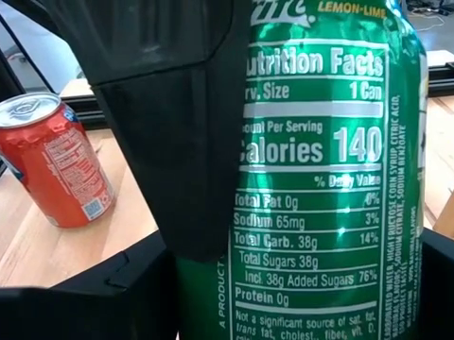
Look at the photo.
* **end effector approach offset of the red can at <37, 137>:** 14 cm.
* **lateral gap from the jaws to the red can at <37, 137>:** 19 cm to the left.
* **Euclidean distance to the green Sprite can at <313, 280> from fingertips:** 5 cm.
